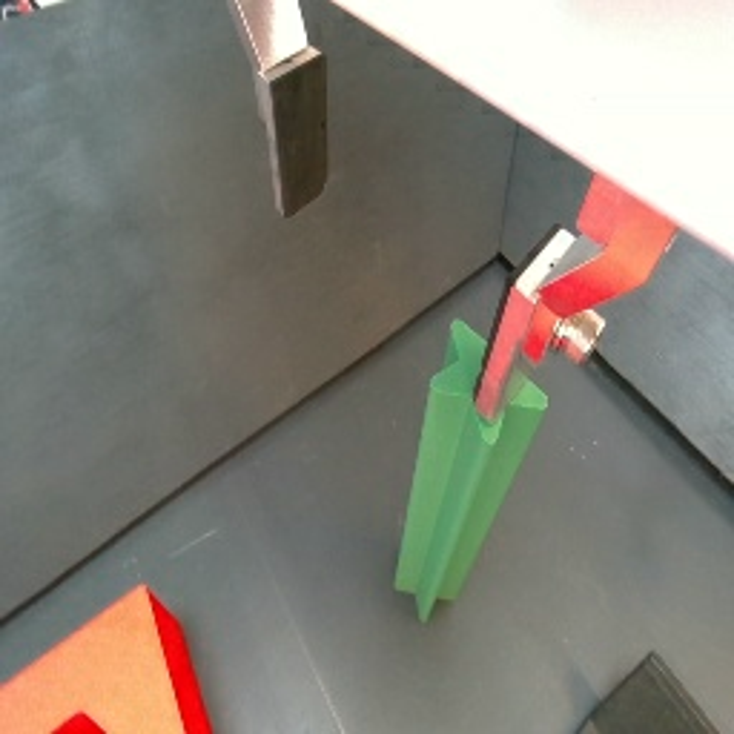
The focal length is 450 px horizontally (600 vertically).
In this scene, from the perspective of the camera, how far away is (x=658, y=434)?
11.74 inches

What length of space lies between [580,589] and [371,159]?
24.1 cm

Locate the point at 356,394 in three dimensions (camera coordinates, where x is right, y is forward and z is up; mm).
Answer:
(-1, 315, -13)

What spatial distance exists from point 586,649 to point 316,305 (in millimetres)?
219

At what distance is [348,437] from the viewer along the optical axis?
0.982ft

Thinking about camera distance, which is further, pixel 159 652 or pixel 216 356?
pixel 216 356

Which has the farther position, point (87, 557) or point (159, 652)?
point (87, 557)

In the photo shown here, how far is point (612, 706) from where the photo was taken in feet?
0.695

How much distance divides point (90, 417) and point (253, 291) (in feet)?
0.354

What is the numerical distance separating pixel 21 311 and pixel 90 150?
7.4 centimetres

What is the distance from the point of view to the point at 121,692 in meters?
0.186

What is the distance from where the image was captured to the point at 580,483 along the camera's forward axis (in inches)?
11.13

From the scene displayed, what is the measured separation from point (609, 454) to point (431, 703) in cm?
16.7

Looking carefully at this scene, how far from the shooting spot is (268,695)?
22.9 centimetres

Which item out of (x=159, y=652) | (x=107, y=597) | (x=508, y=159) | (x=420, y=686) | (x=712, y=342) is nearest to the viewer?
(x=159, y=652)

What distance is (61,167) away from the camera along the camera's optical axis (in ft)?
0.778

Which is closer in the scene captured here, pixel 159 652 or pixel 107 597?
pixel 159 652

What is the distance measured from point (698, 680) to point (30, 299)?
381 mm

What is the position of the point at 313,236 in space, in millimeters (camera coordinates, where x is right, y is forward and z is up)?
(-29, 298, 66)

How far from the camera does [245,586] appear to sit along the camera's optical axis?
25.5 cm

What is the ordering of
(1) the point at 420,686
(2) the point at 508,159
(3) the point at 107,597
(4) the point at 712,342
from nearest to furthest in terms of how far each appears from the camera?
1. (1) the point at 420,686
2. (3) the point at 107,597
3. (4) the point at 712,342
4. (2) the point at 508,159

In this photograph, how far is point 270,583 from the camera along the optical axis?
25.6cm

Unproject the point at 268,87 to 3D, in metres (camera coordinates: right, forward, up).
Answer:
(-0.023, 0.116, 0.055)
